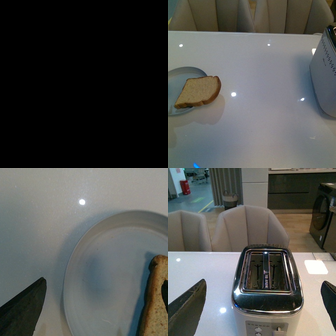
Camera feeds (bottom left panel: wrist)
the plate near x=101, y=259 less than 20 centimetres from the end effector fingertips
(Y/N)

Y

